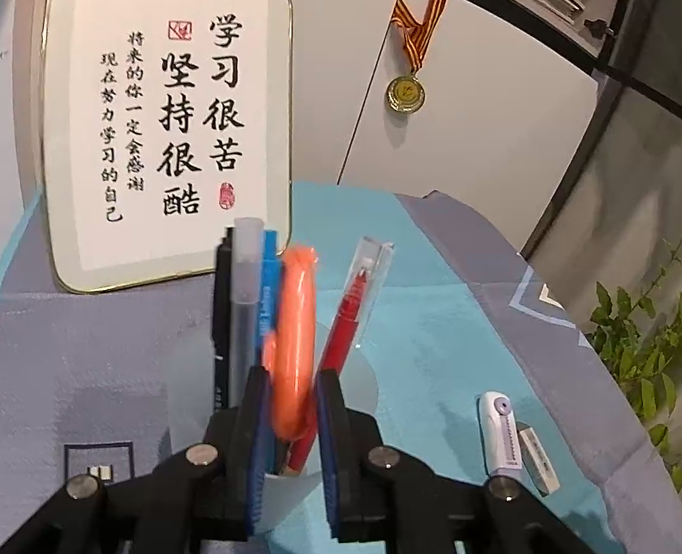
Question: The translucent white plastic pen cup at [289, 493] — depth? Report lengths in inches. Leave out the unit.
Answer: 4.7

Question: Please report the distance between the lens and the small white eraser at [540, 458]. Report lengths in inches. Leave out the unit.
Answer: 9.4

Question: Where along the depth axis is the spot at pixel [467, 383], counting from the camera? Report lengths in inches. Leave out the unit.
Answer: 11.5

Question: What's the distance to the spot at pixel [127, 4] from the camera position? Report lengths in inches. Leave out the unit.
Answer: 7.5

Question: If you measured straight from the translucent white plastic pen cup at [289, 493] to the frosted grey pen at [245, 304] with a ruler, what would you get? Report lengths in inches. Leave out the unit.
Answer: 2.7

